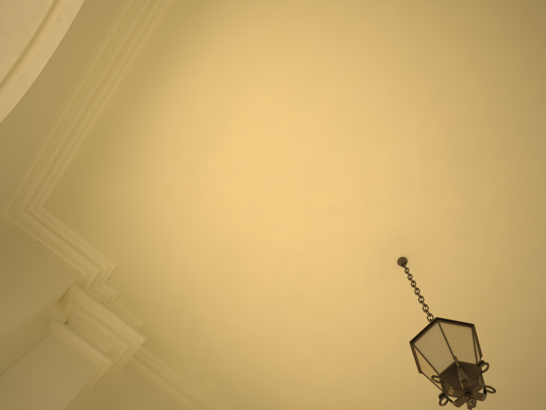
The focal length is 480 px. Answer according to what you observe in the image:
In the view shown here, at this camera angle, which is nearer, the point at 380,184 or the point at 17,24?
the point at 17,24

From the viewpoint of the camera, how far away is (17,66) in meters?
3.97

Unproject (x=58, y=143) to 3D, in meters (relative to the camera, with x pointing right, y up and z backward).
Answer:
(-2.12, 0.60, -4.89)

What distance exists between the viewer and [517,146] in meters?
4.69

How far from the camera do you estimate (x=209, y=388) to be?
5575 millimetres

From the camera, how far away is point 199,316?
5.38 meters

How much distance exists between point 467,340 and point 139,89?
12.4ft

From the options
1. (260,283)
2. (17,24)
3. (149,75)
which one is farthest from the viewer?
(260,283)

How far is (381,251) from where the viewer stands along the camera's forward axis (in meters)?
5.02

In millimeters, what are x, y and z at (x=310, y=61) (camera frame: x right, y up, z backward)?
(352, 1314, -4726)

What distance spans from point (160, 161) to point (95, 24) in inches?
53.4

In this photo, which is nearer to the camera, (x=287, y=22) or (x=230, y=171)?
(x=287, y=22)

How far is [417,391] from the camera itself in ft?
17.5

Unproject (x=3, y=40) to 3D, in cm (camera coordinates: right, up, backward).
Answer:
(-207, 124, -393)

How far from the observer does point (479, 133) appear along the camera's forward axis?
471cm

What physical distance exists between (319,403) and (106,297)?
2.80m

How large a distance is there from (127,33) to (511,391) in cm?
549

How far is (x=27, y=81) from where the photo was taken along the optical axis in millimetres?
3944

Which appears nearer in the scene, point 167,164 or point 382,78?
point 382,78

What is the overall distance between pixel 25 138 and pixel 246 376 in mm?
3401

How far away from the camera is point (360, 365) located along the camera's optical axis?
209 inches

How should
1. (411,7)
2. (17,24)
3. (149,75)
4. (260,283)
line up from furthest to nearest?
(260,283) → (149,75) → (411,7) → (17,24)

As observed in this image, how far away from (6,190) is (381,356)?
4.30 m
